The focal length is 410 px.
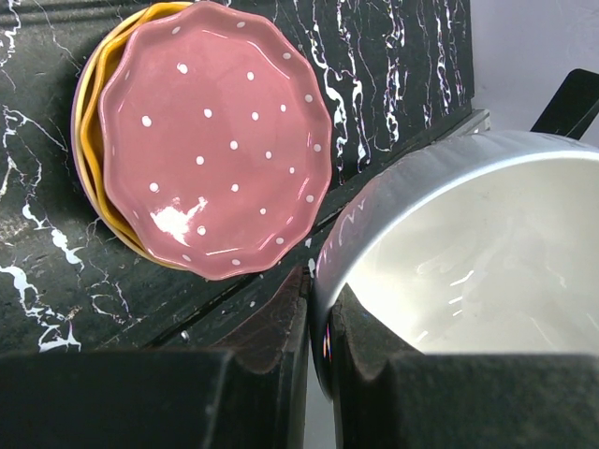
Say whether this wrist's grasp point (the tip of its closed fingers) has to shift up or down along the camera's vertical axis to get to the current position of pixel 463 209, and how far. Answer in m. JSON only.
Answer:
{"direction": "up", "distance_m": 0.025}

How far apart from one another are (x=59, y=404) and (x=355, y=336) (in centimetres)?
6.0

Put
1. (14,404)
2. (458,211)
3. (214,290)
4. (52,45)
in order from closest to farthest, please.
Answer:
(14,404) < (458,211) < (52,45) < (214,290)

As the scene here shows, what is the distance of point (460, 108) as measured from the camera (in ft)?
2.287

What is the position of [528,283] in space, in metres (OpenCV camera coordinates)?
(0.094, 0.024, 0.160)

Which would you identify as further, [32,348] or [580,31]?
[580,31]

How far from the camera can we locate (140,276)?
33.4 centimetres

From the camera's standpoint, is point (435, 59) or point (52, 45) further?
point (435, 59)

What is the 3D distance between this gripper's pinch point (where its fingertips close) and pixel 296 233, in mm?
207

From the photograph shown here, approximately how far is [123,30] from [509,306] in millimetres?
264

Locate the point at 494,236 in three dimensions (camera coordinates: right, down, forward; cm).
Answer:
(7.9, 0.5, 15.9)

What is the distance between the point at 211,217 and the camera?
311 mm

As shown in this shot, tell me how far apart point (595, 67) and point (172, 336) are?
712mm

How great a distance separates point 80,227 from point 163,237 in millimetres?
65

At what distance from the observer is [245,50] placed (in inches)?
12.28

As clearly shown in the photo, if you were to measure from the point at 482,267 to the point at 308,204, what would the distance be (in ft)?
0.699

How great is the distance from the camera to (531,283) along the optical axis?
159mm

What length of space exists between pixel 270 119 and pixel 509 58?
550 mm

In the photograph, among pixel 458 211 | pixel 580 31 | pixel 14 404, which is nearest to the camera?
pixel 14 404

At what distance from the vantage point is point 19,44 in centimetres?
25.6

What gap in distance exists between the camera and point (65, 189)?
0.939 feet

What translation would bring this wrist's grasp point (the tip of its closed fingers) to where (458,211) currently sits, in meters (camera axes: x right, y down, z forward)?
(0.055, -0.024, 0.006)

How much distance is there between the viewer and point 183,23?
269 mm

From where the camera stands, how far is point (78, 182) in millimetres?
291

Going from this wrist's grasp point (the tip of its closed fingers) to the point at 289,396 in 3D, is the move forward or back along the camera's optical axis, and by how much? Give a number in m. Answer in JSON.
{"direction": "back", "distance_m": 0.092}

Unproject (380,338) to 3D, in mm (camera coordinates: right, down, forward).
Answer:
(17, 23, 82)

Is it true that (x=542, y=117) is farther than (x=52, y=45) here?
No
